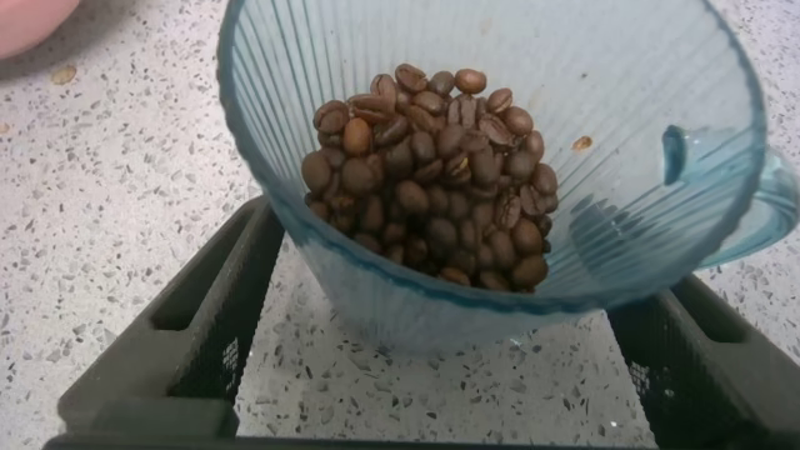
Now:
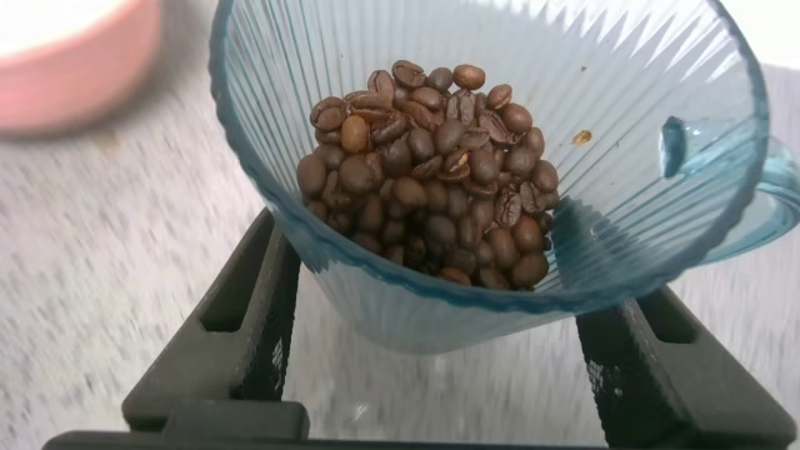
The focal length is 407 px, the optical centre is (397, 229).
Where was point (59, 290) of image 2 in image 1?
[28, 241]
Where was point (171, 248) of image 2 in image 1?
[152, 183]
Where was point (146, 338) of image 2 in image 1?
[134, 284]
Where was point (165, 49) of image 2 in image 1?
out of view
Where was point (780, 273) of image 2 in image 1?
out of view
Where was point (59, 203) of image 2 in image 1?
[18, 146]
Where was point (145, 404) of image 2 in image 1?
on the gripper
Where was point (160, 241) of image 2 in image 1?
[139, 177]
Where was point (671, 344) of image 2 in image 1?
on the gripper
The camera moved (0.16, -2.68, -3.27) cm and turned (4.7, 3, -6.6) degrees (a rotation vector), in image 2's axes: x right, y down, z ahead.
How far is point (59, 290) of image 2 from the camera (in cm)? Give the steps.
In image 1: (28, 241)
Lens distortion: small
Corrected for the turn = (28, 241) rotated by (-4.7, -3, 6.6) degrees = (-14, 230)
Shift in x = -14 − 59 = -73 px
Pixels from centre = -14 − 397 = -411 px
Depth = (focal length × move right − pixels from centre × move ahead) / shift = (407 × 0.16 − (-411) × (-3.27)) / (-73) = (65.12 − 1343.97) / (-73) = -1278.85 / (-73) = 17.5 cm
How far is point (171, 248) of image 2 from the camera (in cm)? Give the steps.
In image 1: (152, 183)
Lens distortion: small
Corrected for the turn = (152, 183) rotated by (-4.7, -3, 6.6) degrees = (130, 186)
Shift in y = 186 − 248 = -62 px
Pixels from centre = 186 − 229 = -43 px
Depth = (focal length × move down − pixels from centre × move ahead) / shift = (407 × (-2.68) − (-43) × (-3.27)) / (-62) = (-1090.76 − 140.61) / (-62) = -1231.37 / (-62) = 19.9 cm
